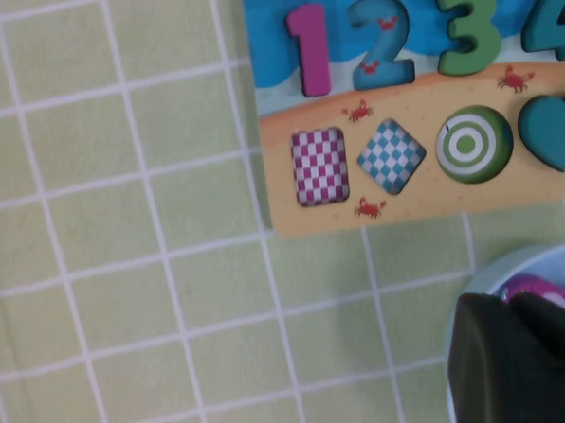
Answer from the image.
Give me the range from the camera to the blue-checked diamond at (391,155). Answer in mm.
255

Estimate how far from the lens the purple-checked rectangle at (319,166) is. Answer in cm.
25.5

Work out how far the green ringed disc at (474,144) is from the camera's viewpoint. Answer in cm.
25.6

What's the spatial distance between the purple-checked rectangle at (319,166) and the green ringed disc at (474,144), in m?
0.069

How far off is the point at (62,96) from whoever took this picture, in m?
0.255

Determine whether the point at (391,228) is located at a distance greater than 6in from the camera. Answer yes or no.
Yes.

